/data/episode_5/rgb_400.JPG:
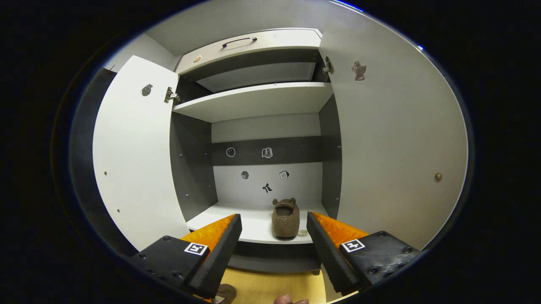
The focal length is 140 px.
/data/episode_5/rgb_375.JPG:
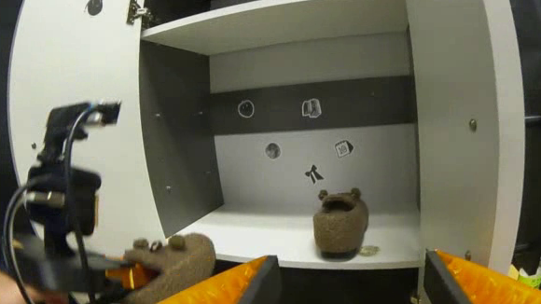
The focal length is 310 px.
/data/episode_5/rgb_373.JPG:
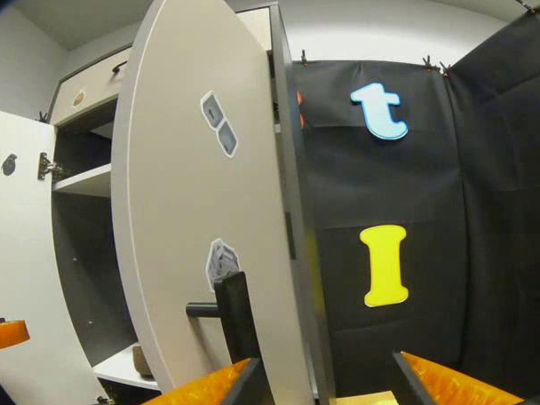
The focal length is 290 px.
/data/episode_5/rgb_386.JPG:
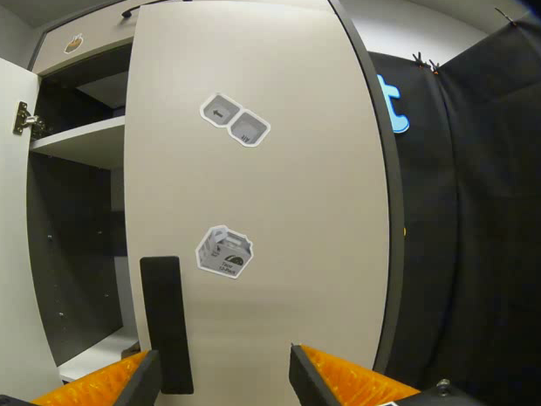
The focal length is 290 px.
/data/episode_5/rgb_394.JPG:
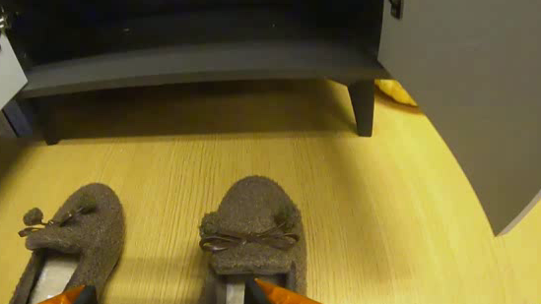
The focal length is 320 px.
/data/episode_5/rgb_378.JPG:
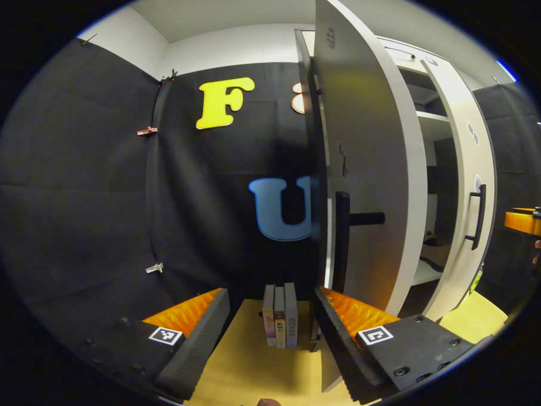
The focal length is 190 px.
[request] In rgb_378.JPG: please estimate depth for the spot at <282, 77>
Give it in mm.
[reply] 796 mm
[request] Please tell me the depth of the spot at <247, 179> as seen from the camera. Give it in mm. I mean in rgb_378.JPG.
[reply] 857 mm
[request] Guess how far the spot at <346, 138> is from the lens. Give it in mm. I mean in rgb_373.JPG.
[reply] 993 mm
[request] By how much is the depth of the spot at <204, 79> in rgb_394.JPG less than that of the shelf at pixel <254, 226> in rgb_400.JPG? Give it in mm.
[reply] 52 mm
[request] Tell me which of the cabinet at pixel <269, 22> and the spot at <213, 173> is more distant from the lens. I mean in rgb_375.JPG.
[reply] The spot at <213, 173>
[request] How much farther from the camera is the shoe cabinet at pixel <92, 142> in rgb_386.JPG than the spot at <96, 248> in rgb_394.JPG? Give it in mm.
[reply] 134 mm
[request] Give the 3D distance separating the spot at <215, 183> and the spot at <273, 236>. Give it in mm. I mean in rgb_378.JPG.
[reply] 400 mm
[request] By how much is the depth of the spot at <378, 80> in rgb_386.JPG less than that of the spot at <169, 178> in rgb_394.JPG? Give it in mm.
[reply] 81 mm
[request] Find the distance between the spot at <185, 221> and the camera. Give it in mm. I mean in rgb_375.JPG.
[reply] 639 mm
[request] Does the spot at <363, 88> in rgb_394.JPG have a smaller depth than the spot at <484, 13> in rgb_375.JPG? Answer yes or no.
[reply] No
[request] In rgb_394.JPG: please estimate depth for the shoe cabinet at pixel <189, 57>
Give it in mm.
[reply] 356 mm
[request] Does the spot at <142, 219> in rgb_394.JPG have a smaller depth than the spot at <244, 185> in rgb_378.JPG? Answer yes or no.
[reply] Yes
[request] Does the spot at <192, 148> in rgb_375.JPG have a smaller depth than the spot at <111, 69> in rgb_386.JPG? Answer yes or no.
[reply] No
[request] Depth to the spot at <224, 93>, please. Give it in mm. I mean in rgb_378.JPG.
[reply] 817 mm
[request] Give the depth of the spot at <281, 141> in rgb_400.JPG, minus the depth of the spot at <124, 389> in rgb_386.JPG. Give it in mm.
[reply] 496 mm
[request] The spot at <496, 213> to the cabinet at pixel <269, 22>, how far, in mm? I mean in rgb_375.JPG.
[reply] 484 mm
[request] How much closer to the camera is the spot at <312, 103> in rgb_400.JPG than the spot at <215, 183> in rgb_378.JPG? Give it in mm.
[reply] 460 mm
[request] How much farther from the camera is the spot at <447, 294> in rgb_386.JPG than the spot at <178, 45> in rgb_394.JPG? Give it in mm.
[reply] 493 mm
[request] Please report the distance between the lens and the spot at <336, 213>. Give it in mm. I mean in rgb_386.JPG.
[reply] 267 mm
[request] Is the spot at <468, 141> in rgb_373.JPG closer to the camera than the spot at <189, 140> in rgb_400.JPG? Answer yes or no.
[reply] No
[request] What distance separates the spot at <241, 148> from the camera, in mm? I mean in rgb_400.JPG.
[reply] 599 mm
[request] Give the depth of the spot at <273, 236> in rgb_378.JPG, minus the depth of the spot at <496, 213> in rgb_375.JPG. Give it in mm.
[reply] 765 mm
